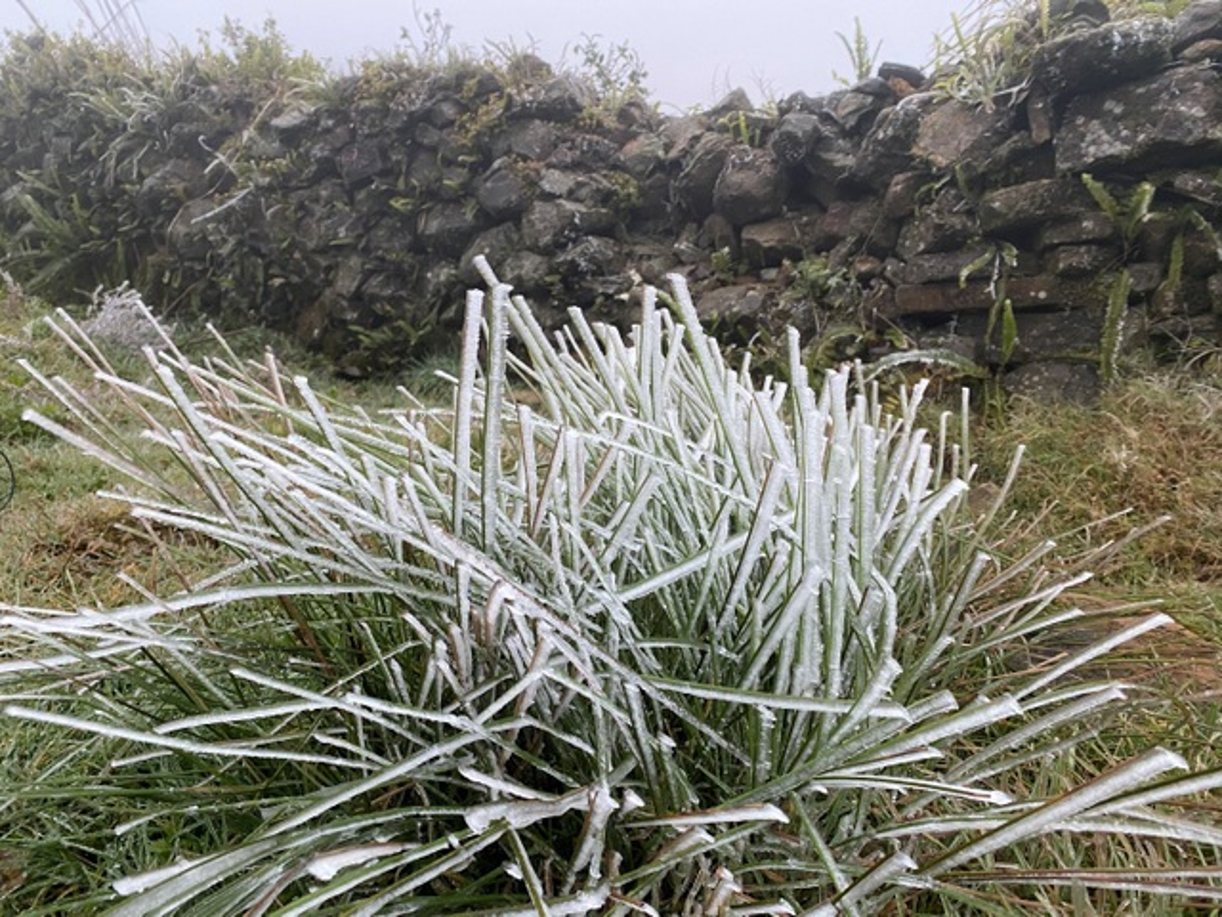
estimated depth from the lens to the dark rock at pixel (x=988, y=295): 7 feet
